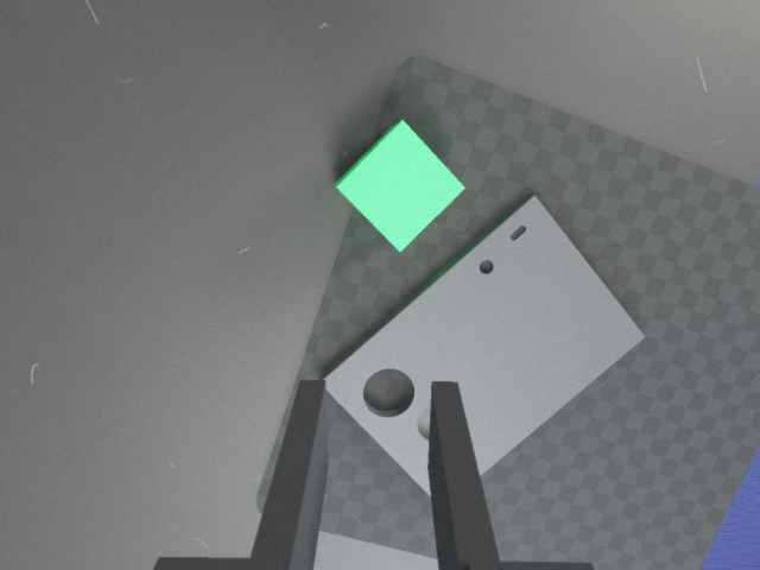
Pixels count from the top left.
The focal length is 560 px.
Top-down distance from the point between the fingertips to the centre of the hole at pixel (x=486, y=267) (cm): 8.4
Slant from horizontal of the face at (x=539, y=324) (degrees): 0
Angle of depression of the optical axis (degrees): 77
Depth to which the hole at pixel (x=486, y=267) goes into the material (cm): 0.6
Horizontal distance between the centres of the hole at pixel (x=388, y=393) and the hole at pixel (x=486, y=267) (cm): 9.5
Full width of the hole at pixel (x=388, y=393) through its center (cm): 3.1
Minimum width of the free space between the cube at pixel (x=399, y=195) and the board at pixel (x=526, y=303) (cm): 3.4
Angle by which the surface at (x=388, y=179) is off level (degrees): 0
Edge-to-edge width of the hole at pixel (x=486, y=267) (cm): 0.8
